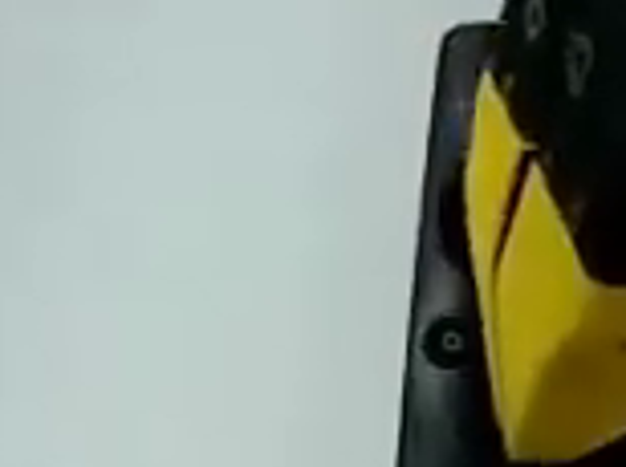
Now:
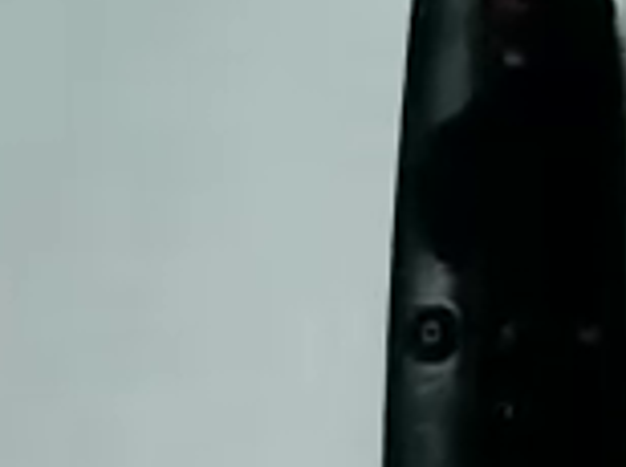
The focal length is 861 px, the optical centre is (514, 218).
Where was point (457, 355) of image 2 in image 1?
moved
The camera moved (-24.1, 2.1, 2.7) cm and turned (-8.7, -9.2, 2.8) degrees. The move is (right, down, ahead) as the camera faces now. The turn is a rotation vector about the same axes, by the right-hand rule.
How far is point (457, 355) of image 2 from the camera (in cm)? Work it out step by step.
Match in image 1: it moved, so can't triangulate
Depth ≈ 13.1 cm
